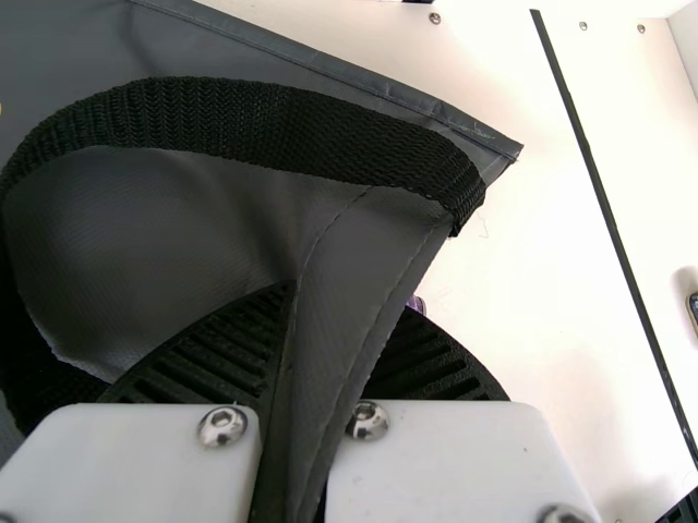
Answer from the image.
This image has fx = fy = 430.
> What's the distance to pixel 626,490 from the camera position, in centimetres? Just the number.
44.0
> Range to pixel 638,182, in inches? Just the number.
21.7
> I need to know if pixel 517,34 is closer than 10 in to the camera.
No.
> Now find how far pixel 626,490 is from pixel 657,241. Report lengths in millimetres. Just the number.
303
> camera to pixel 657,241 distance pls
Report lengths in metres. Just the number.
0.543
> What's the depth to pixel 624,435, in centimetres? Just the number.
45.4
